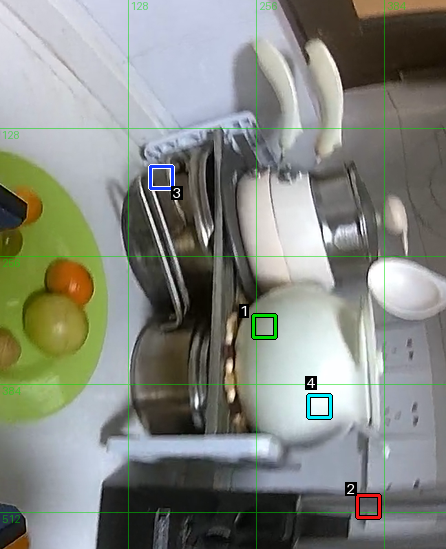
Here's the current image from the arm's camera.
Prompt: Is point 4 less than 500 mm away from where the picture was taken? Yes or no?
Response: Yes

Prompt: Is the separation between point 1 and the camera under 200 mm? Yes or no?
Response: No

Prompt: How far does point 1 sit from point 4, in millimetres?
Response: 84 mm

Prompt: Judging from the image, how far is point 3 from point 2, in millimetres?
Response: 394 mm

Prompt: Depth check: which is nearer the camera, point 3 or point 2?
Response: Point 2

